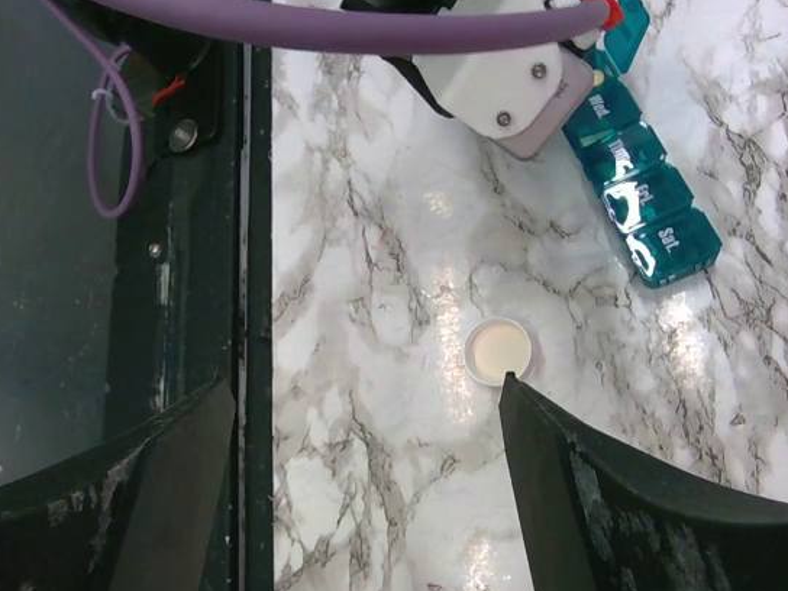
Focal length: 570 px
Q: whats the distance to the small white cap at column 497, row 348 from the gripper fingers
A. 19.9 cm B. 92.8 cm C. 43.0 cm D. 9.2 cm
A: A
